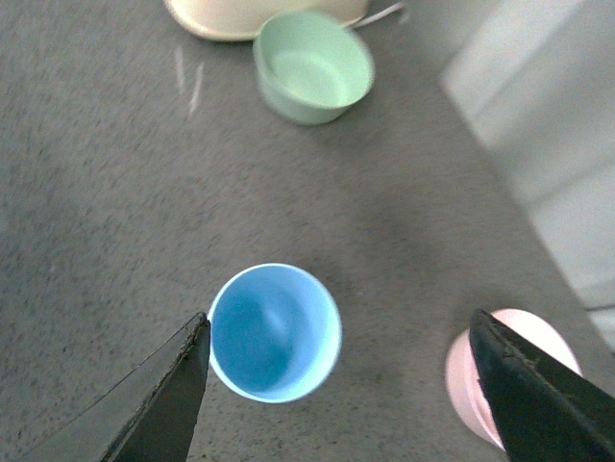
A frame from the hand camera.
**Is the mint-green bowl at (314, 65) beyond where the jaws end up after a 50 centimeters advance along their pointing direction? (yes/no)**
No

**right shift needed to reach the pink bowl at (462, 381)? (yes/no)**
Yes

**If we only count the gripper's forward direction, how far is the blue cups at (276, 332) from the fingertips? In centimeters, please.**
About 14.9 centimeters, forward only.

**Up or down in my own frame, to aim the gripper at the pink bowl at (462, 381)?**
In the gripper's frame, pointing straight at the pink bowl at (462, 381) requires the gripper to move down.

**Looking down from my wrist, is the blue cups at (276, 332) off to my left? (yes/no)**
Yes

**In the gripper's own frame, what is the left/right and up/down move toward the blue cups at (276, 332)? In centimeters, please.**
The gripper should go 3.3 centimeters to the left and 14.9 centimeters down.

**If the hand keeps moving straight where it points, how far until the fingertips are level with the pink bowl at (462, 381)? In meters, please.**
0.138 meters.

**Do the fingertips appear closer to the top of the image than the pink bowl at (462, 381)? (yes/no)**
Yes.

